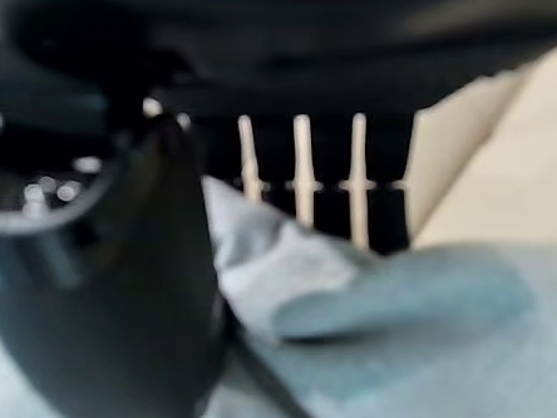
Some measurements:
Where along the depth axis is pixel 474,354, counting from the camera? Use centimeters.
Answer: 9.4 centimeters.
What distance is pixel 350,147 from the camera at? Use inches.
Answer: 4.2 inches.
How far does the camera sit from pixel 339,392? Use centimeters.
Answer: 8.6 centimeters.
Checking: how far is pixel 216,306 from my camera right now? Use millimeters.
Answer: 80 millimeters.
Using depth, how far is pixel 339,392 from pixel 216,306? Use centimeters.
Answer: 3.4 centimeters.
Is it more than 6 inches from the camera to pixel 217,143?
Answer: No.
